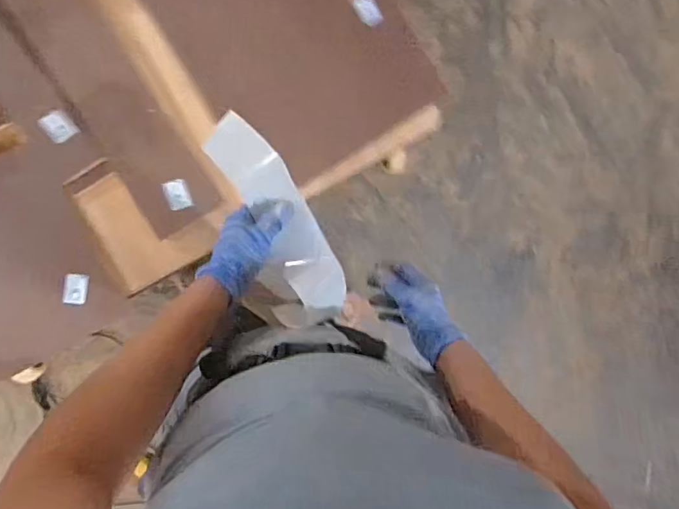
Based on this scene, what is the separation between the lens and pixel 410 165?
4.393 ft

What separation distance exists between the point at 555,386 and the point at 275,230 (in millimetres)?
1217

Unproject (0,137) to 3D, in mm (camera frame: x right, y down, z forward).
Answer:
(-664, -231, 961)

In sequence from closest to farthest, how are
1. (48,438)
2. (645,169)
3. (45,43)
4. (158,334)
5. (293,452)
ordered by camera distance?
(293,452), (48,438), (158,334), (45,43), (645,169)

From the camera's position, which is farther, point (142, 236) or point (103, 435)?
point (142, 236)

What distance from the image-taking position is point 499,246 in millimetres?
1364

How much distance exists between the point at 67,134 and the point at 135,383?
76.7 cm

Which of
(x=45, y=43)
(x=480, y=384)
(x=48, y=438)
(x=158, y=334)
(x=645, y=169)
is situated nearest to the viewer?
(x=48, y=438)

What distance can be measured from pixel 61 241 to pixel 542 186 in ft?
3.962

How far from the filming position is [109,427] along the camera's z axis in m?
0.368

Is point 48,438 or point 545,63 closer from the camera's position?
point 48,438

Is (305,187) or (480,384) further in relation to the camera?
(305,187)

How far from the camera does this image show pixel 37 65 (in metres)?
0.956

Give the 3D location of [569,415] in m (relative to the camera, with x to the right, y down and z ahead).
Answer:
(0.652, 0.456, 1.459)

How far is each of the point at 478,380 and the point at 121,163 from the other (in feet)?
2.658

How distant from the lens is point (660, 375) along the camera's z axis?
1.426 m

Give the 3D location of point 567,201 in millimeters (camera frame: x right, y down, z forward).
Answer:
(638, -150, 1418)

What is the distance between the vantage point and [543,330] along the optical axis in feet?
4.615

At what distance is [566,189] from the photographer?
1.407 metres

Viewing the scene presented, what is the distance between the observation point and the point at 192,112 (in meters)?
1.012

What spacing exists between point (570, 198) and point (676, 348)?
49.8 centimetres

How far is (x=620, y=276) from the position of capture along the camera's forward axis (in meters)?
1.422
